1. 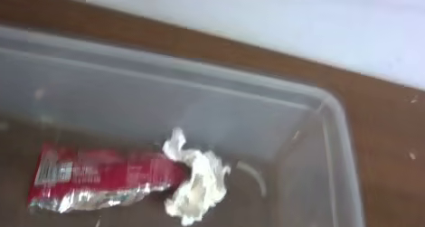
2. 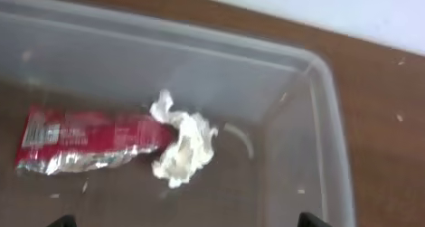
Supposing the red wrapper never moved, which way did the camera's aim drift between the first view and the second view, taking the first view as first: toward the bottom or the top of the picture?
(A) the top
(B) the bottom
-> (B) the bottom
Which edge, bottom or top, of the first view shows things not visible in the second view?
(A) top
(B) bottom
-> (A) top
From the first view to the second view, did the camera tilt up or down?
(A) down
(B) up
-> (A) down
